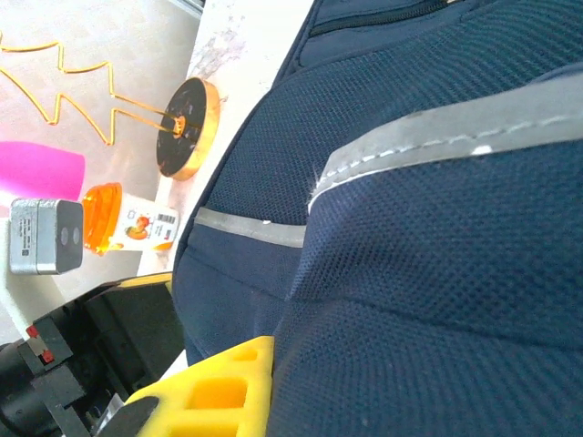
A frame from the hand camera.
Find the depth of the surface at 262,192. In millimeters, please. 140 mm
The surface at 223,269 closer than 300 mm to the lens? yes
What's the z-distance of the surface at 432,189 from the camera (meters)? 0.062 m
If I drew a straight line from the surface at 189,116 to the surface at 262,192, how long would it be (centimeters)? 42.4 cm
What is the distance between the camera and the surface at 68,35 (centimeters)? 54.6 cm
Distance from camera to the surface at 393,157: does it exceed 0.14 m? no
